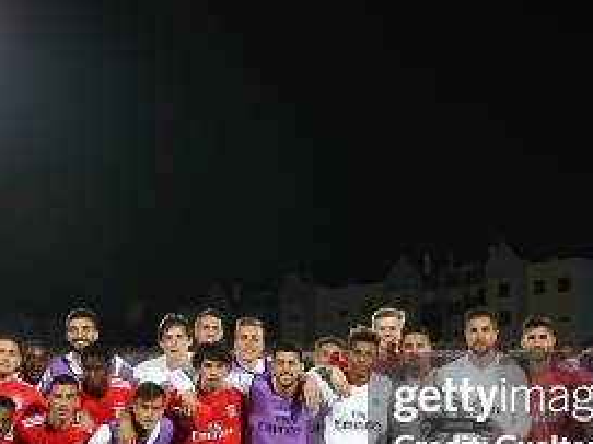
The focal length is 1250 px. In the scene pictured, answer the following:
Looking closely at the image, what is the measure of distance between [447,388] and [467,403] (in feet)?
0.60

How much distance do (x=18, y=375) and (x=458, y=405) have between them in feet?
11.3

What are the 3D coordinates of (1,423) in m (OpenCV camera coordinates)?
(-2.02, 1.37, 8.41)

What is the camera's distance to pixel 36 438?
8.83 meters

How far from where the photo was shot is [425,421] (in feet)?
30.3

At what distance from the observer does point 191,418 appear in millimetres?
8807

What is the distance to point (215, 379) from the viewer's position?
8821 mm

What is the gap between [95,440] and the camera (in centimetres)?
855

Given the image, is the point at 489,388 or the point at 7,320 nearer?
the point at 489,388

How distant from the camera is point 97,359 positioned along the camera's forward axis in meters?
9.40

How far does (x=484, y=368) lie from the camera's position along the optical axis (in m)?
9.32

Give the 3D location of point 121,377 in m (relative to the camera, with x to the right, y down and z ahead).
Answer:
(-1.37, 1.22, 9.70)

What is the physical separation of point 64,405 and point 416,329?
9.21ft

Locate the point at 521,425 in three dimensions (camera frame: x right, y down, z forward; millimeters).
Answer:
(1641, 1484, 9109)

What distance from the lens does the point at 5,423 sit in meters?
8.42

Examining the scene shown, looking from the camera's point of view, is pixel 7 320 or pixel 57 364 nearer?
pixel 57 364

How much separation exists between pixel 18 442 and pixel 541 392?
12.5ft

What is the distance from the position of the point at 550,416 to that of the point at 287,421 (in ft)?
6.28

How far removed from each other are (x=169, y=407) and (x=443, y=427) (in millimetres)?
2026

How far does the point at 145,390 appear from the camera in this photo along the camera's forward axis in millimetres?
8534

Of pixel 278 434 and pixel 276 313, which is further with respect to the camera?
pixel 276 313
